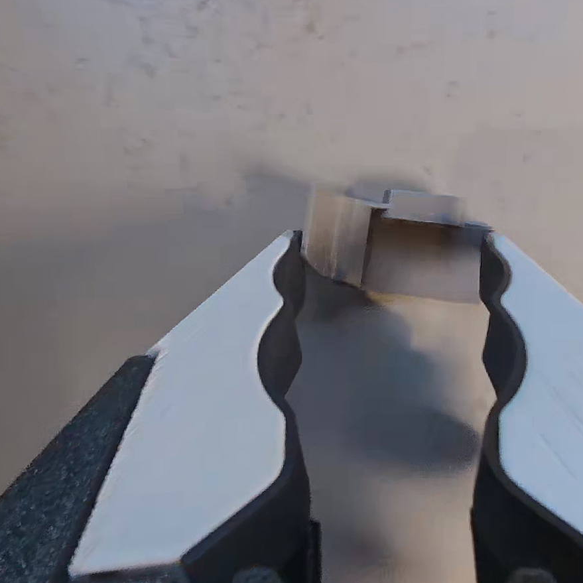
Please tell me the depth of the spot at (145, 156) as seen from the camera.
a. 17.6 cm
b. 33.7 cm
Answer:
a.
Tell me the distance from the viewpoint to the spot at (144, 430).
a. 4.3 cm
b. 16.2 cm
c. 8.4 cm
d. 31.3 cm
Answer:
c.
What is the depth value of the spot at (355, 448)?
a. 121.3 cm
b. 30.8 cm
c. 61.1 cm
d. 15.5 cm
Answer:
d.
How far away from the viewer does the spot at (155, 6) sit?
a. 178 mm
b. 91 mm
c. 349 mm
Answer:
a.
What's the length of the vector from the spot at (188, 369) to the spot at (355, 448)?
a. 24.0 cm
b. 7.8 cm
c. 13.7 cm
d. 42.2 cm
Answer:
b.
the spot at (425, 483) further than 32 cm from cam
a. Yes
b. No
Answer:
b.
